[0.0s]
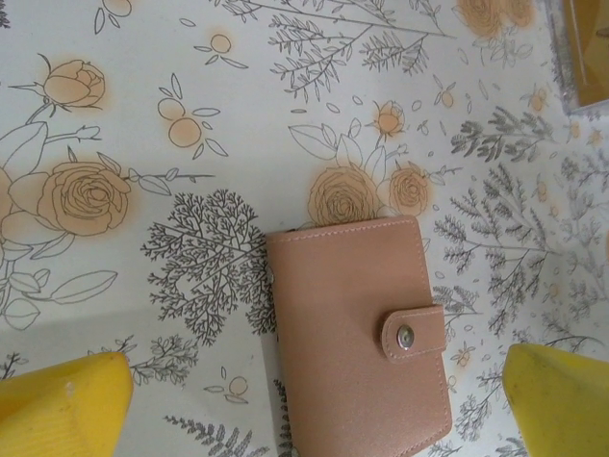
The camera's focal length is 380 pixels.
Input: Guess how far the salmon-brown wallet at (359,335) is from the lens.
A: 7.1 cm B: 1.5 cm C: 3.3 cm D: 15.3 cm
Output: D: 15.3 cm
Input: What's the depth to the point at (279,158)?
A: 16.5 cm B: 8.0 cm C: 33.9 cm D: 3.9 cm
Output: A: 16.5 cm
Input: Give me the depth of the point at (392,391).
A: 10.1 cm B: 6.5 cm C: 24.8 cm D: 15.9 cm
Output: D: 15.9 cm
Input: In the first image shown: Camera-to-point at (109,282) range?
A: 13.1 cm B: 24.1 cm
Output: A: 13.1 cm
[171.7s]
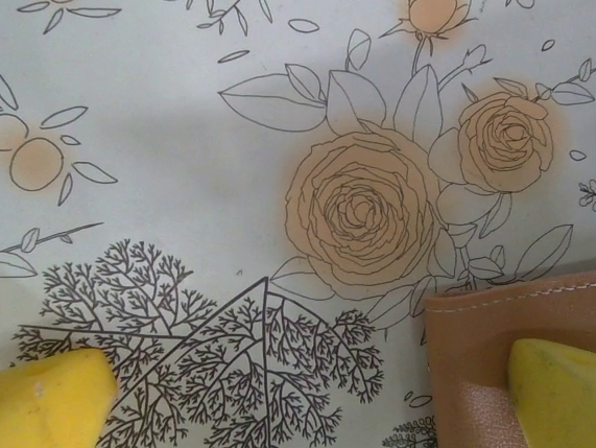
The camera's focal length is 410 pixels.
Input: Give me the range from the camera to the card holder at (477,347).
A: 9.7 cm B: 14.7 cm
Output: A: 9.7 cm
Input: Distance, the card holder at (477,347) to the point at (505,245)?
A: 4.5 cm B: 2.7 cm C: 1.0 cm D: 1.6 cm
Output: B: 2.7 cm
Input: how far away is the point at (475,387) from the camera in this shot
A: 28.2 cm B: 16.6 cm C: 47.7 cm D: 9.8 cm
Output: D: 9.8 cm
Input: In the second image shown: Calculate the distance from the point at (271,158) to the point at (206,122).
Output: 1.8 cm
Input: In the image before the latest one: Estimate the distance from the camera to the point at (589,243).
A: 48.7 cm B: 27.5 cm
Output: B: 27.5 cm
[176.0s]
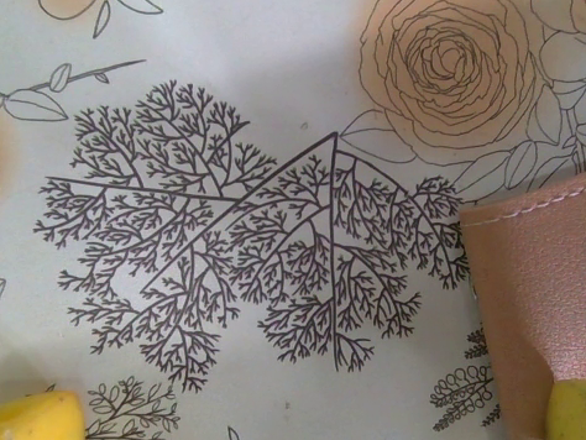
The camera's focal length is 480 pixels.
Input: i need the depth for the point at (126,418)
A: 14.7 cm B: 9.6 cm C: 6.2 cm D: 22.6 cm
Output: B: 9.6 cm
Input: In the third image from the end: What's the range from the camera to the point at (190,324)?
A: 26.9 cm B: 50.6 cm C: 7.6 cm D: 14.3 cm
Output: D: 14.3 cm
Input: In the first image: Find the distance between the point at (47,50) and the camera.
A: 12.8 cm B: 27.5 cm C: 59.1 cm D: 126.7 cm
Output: A: 12.8 cm
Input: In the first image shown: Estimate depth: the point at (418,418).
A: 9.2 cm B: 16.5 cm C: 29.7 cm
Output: B: 16.5 cm
